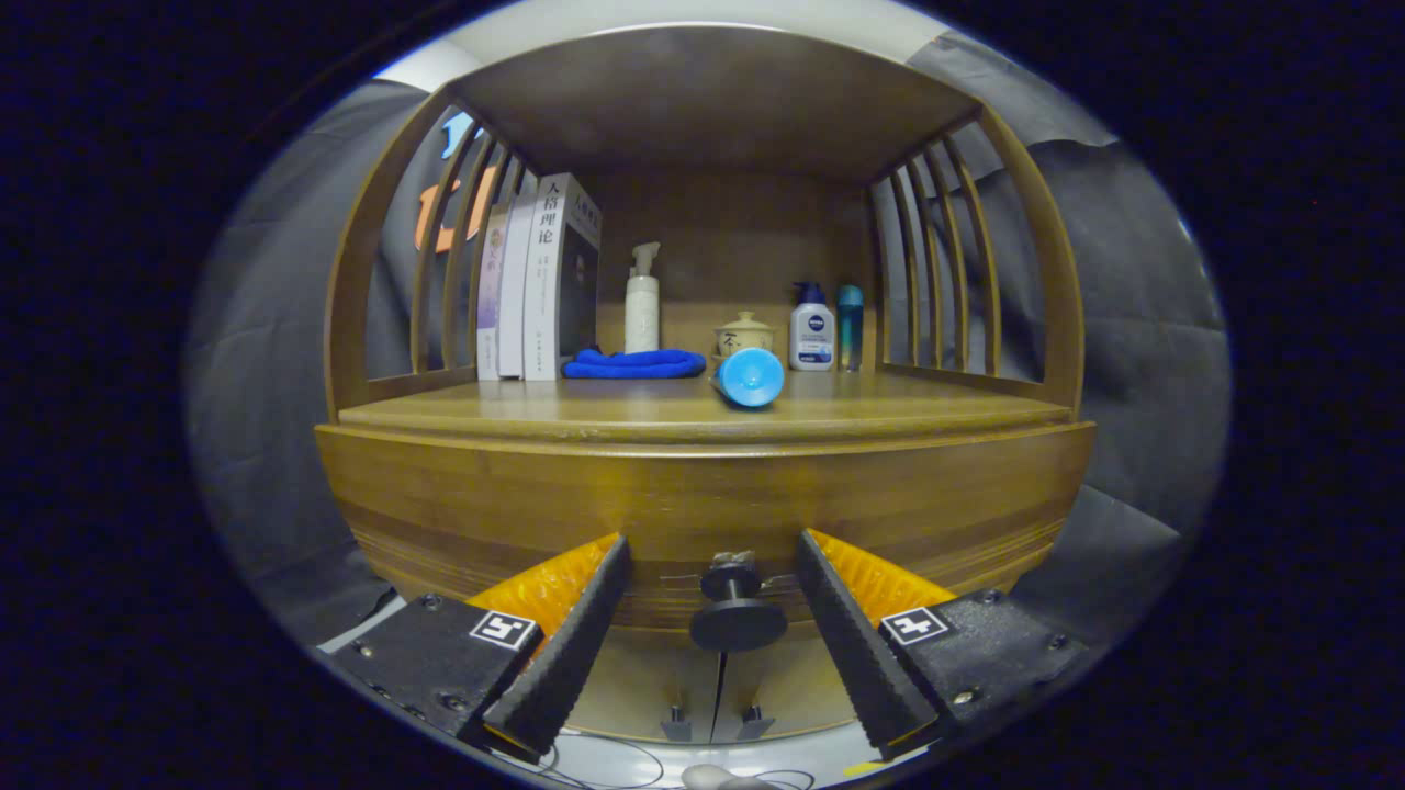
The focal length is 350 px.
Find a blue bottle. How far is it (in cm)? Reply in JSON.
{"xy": [749, 380], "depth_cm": 16.9}
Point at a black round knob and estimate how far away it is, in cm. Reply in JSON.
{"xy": [739, 623], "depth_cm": 9.8}
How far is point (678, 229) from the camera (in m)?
0.452
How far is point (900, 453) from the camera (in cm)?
13.8
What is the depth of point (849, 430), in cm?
14.4
